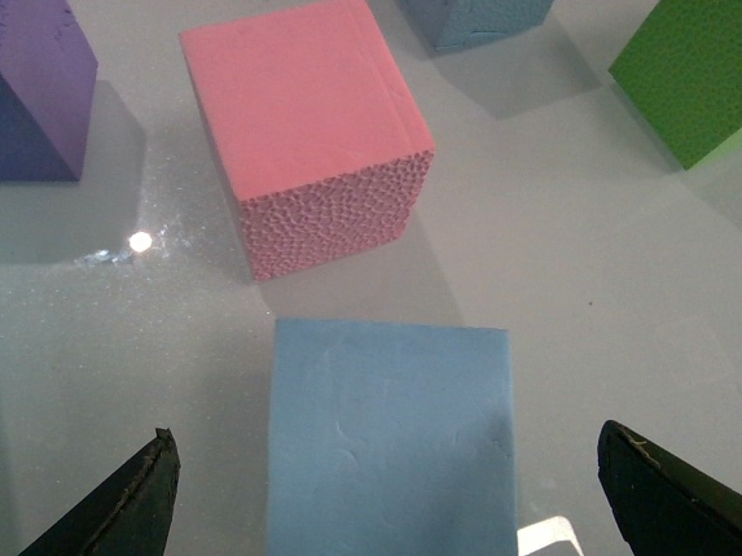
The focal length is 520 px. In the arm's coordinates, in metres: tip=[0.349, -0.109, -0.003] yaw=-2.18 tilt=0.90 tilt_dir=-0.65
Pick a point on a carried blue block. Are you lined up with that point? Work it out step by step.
Carried blue block: at (449, 22)
Spot straight below the gripper: (360, 440)
Error right in the picture ≈ 0.045 m
Error up in the picture ≈ 0.182 m
Picture right, in the arm's axes = (cos(yaw), sin(yaw)) = (cos(-2.18), sin(-2.18)) = (-0.572, -0.820)
Picture up, in the arm's axes = (-sin(yaw), cos(yaw)) = (0.820, -0.572)
Move = error right × picture right + error up × picture up = 0.045 × (-0.572, -0.820) + 0.182 × (0.820, -0.572) = (0.123, -0.141) m
Target = tip + move = (0.349, -0.109) + (0.123, -0.141) = (0.472, -0.250) m
Length of the move = √(0.123² + (-0.141)²) = 0.187 m
Lined up (within 0.02 m)? 0.187 ≥ 0.02, so no
